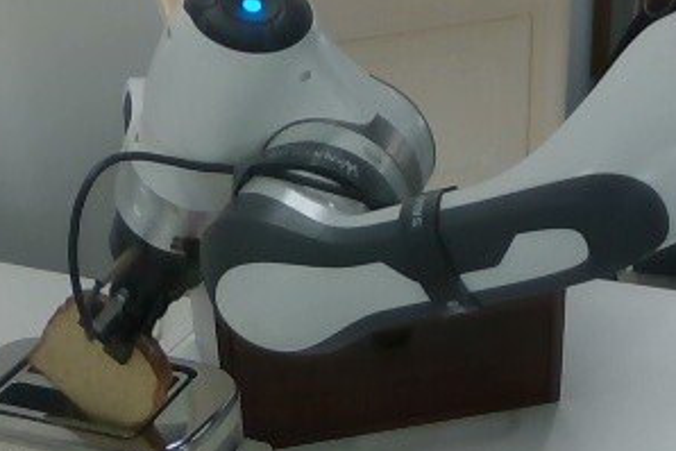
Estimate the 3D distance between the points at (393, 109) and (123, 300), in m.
0.251
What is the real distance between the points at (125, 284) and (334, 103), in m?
0.230
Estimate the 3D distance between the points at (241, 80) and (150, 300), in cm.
24.6
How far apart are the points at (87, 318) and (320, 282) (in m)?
0.267
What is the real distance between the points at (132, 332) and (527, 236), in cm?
39.8
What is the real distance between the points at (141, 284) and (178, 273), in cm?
2.9
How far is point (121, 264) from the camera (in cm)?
93.6
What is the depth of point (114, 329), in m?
0.956
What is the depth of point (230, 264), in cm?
75.1
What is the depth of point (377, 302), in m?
0.737
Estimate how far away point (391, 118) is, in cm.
79.6
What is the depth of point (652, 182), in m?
0.656
